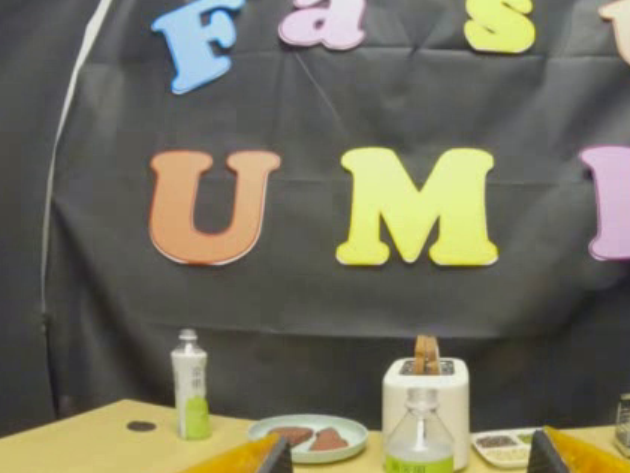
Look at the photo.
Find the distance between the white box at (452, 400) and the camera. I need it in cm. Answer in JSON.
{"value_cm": 59.5}
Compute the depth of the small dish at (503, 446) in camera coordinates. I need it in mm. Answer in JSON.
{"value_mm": 630}
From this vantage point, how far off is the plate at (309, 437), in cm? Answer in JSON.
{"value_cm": 73.8}
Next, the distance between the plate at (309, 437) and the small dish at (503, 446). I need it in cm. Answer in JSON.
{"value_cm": 31.6}
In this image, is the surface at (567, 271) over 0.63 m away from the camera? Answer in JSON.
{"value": true}
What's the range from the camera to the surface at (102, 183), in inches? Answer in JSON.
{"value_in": 42.2}
